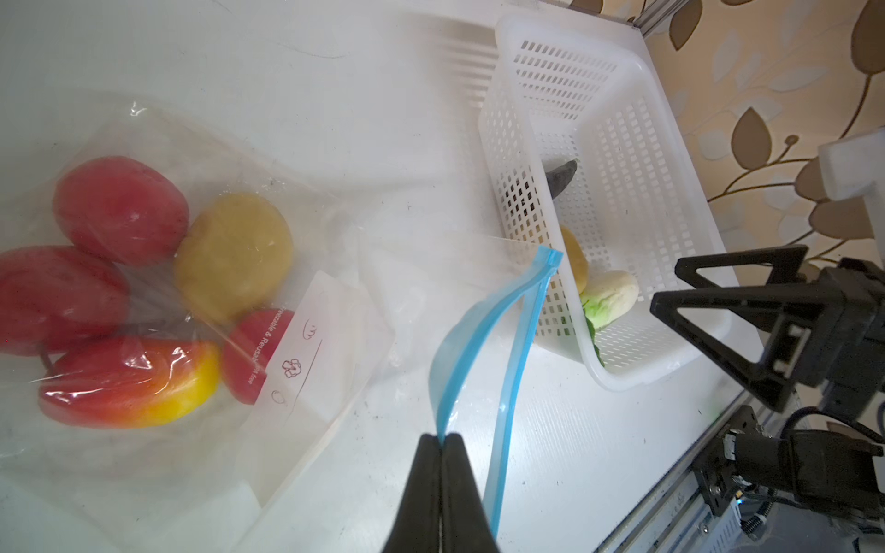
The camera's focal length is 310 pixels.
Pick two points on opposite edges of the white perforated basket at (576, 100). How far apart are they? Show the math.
Actual size: about 34.8 cm
Edges: (552, 26), (653, 379)
Size in pixels = sqrt((653 - 552)^2 + (379 - 26)^2) = 367 px
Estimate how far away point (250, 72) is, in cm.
28.4
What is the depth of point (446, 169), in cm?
35.8
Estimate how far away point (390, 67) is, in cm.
35.4
